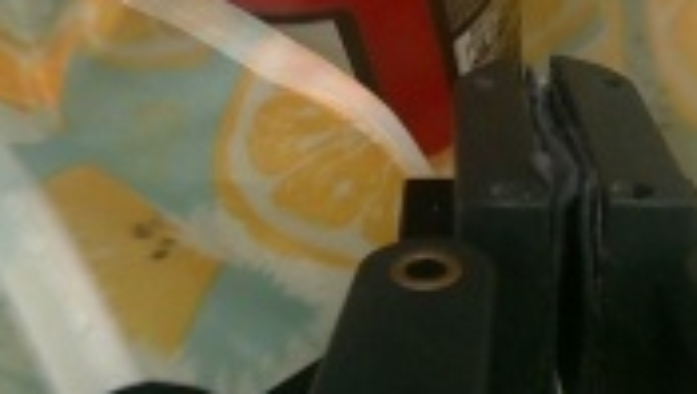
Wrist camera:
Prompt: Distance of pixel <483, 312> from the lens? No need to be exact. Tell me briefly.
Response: Pixel <483, 312> sits 65 mm from the camera.

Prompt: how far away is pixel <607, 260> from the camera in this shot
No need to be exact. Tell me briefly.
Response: The depth at pixel <607, 260> is 73 mm.

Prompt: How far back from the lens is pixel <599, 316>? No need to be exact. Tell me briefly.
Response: The distance between the lens and pixel <599, 316> is 75 mm.

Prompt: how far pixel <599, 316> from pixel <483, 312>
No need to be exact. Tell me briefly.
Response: The distance of pixel <599, 316> from pixel <483, 312> is about 15 mm.

